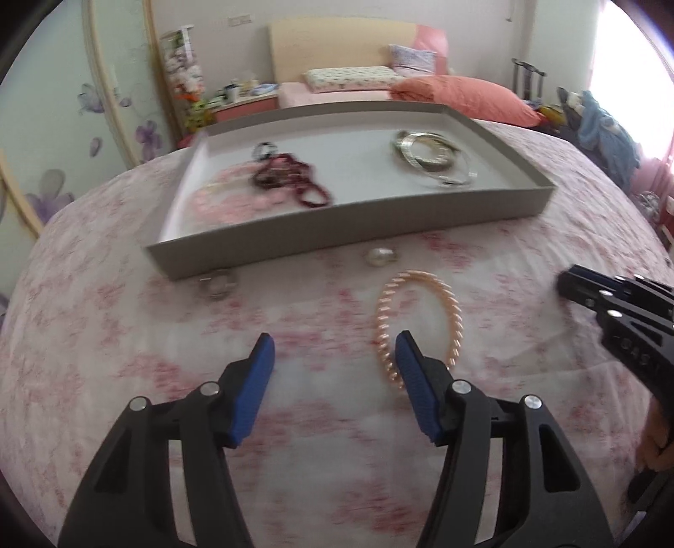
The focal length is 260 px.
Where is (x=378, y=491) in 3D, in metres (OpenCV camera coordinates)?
(0.019, 0.095, 0.083)

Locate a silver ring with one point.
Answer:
(217,285)

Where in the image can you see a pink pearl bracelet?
[421, 325]

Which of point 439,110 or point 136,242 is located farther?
point 439,110

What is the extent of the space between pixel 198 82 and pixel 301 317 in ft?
6.871

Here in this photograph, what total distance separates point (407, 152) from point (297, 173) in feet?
0.350

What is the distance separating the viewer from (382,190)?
20.2cm

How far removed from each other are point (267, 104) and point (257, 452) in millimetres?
1920

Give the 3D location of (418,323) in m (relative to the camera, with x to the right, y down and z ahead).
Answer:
(0.045, 0.026, 0.133)

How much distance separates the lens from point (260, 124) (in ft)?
0.868

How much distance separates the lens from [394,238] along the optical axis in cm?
16.9

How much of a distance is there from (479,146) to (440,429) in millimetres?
308

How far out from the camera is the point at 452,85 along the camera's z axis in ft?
2.902

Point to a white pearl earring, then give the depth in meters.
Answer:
[379, 256], 0.151 meters

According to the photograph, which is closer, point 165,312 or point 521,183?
point 165,312

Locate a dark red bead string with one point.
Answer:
(291,177)

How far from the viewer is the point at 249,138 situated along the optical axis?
26.9 centimetres

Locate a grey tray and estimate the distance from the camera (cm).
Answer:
(337, 228), 15.1 cm

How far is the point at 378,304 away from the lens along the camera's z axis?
0.141 m

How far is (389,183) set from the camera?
20.9cm

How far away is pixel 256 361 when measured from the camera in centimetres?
9.5
